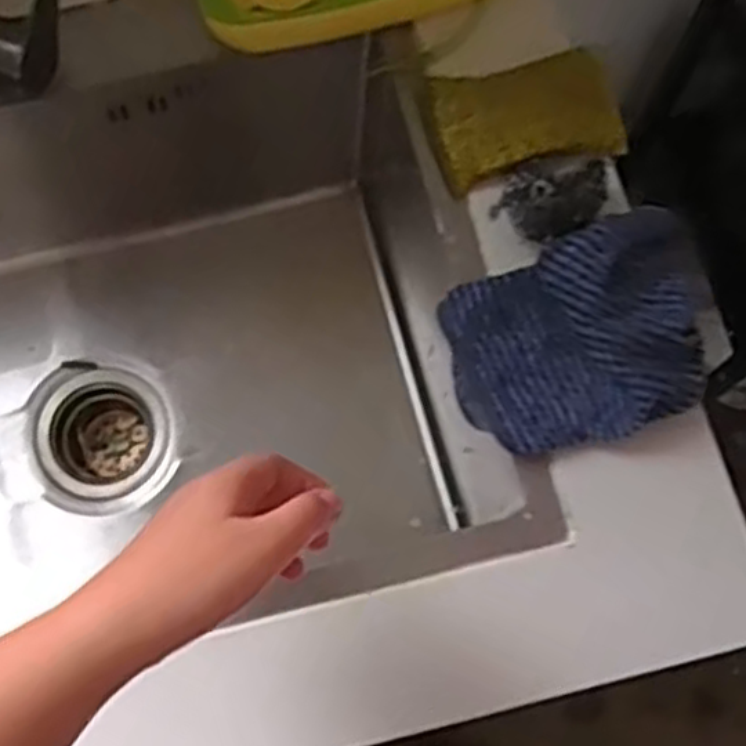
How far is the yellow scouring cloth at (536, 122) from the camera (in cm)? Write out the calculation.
Endpoints: (432, 142), (614, 94)
Physical span ≈ 12.1 cm
Span in pixels = sqrt((614 - 432)^2 + (142 - 94)^2) = 188 px
Focal length ≈ 970 px
Depth = focal length * physical span / span in pixels = 970 * 12.1 / 188 = 62.4 cm
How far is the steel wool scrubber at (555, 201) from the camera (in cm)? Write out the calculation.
Endpoints: (496, 202), (606, 201)
Physical span ≈ 6.7 cm
Span in pixels = sqrt((606 - 496)^2 + (202 - 201)^2) = 110 px
Depth = focal length * physical span / span in pixels = 970 * 6.7 / 110 = 59.1 cm
